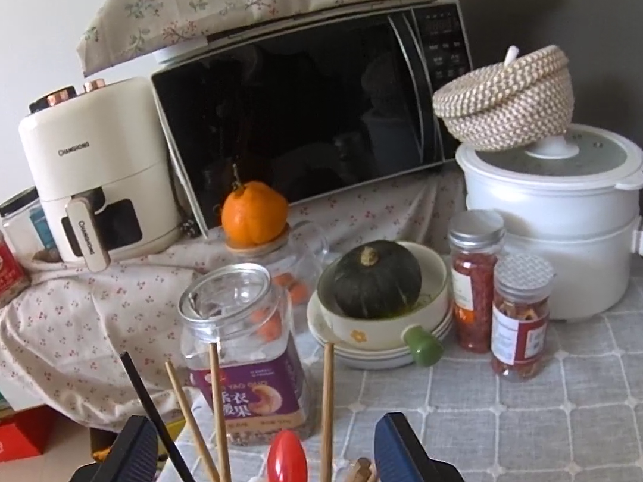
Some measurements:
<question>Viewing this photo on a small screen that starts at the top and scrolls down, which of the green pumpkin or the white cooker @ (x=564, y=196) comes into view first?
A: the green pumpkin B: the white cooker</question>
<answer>B</answer>
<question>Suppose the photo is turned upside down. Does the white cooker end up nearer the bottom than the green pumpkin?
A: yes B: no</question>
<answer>A</answer>
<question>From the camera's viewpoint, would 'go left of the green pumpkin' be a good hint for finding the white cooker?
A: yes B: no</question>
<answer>B</answer>
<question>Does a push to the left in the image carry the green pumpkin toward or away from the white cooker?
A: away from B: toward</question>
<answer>A</answer>
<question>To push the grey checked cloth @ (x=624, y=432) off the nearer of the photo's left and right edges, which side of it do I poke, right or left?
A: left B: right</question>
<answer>A</answer>
